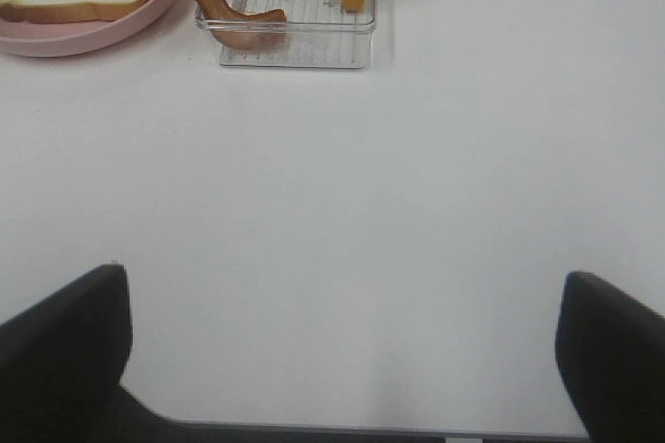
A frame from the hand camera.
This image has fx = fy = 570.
depth to the plate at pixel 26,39: 0.43m
lateral correction for the plate: Left
left-right and up-down from the gripper's centerline to the orange-brown crust at pixel 65,11: Left: 0.22m, then up: 0.02m
tool tip to the orange-brown crust at pixel 65,11 along axis: 0.38m
